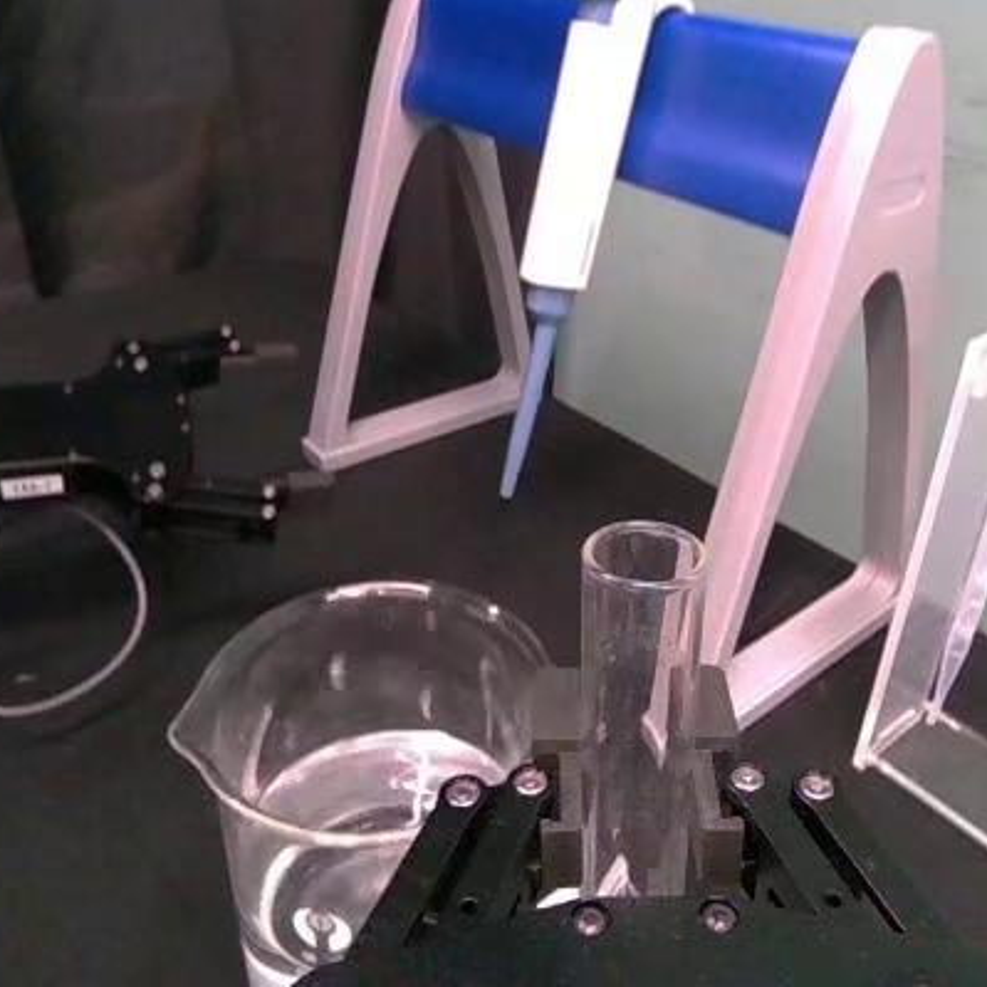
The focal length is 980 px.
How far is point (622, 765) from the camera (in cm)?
14.5
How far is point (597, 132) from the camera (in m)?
0.375
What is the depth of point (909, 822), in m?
0.367
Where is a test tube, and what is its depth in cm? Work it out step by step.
Location: (641, 565)
Endpoints: (582, 708), (693, 708)
Size in the image = 693 − 582 = 111 px
Real size ≈ 1.7 cm
Distance = focal length × real size ÷ size in the image = 980 × 1.7 ÷ 111 = 15.0 cm
